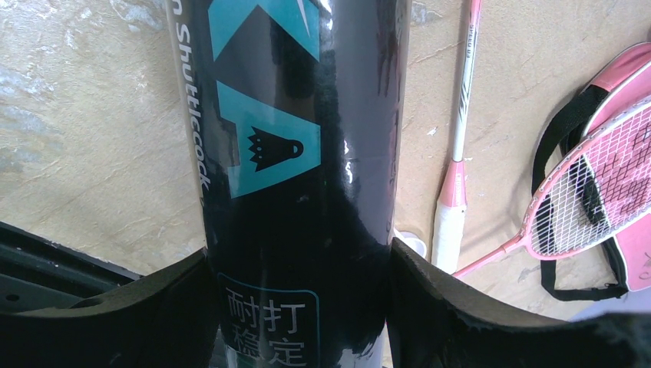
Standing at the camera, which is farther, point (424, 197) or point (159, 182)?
point (424, 197)

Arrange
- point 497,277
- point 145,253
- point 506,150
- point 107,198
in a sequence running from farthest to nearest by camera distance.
point 497,277
point 506,150
point 145,253
point 107,198

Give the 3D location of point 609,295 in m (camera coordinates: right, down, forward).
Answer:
(0.536, 0.208, 0.627)

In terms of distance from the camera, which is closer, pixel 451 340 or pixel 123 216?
pixel 451 340

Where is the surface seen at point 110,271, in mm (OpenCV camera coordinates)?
(-149, 57, 221)

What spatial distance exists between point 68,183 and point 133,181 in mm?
31

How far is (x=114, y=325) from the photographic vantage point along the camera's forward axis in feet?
0.205

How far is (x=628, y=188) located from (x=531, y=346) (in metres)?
0.410

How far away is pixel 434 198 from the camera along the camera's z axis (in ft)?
0.958

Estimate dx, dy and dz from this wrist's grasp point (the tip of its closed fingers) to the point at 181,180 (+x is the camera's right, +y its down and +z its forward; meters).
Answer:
(-0.083, -0.029, 0.052)

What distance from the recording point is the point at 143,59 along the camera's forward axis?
155 millimetres

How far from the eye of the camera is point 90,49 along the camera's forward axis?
14.6cm

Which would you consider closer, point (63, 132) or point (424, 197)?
point (63, 132)

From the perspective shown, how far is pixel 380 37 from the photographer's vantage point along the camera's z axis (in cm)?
8.5

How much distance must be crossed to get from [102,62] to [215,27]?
10.8 cm

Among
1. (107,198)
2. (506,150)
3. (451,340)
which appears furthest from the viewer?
(506,150)

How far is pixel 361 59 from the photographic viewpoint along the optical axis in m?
0.083

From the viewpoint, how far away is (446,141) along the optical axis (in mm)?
255

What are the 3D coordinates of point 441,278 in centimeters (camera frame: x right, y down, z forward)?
(3.3, 2.7, 9.8)

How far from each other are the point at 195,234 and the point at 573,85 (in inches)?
12.43

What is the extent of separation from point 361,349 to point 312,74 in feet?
0.314

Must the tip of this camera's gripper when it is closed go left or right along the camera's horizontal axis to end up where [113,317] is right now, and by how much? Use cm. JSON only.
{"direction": "left", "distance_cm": 3.4}

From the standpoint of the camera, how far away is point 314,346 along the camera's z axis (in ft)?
0.360

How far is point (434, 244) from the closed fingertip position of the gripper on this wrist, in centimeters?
20.3

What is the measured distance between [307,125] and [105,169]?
0.499ft

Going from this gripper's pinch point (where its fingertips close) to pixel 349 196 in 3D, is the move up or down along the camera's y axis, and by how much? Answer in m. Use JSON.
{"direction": "up", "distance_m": 0.022}

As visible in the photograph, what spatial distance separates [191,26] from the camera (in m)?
0.081
